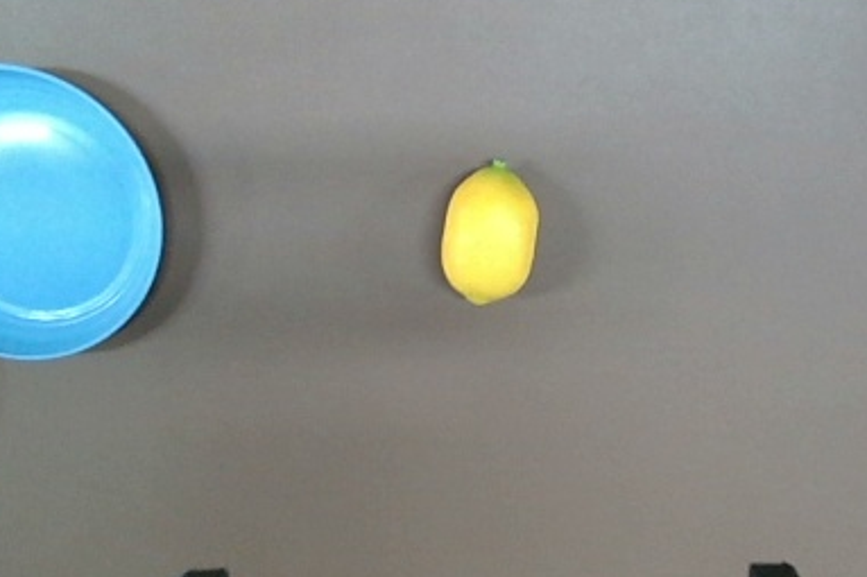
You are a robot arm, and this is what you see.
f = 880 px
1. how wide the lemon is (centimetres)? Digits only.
6.1
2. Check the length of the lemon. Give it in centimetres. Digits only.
9.3
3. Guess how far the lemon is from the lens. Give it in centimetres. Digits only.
53.8
